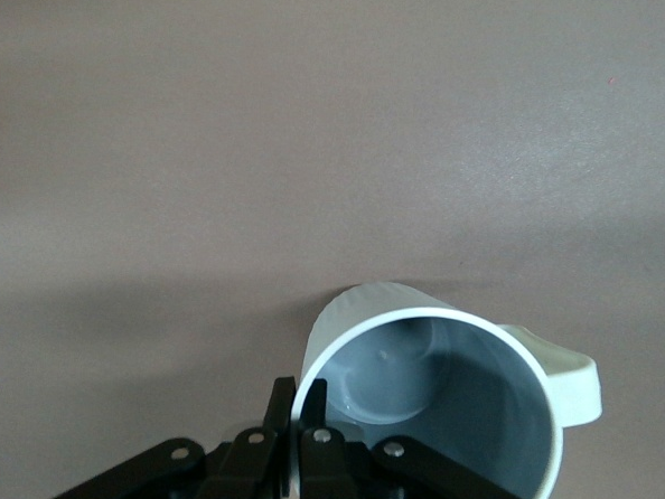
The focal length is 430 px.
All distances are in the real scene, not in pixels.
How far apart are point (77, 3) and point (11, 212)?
4.86 inches

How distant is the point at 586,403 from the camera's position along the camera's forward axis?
15.0 centimetres

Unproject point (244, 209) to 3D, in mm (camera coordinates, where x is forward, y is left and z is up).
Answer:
(240, 49, 22)

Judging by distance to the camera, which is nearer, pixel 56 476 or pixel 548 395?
pixel 548 395

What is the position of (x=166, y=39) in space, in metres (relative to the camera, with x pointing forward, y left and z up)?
(0.236, 0.092, 0.116)

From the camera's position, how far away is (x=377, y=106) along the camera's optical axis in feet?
0.772

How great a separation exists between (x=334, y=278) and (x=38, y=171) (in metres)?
0.179

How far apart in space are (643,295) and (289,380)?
0.203 metres

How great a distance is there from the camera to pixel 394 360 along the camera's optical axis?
0.222 metres

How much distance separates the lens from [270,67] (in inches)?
9.26

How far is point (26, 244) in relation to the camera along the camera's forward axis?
24.6 cm

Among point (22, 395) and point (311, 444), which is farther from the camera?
point (22, 395)

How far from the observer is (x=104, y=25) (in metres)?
0.237

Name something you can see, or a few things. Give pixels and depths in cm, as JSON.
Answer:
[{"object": "cup", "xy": [438, 412], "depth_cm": 20.9}]

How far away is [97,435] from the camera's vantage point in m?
0.250

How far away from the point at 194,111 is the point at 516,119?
0.580ft

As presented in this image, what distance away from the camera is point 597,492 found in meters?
0.242

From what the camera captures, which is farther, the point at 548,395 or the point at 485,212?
the point at 485,212
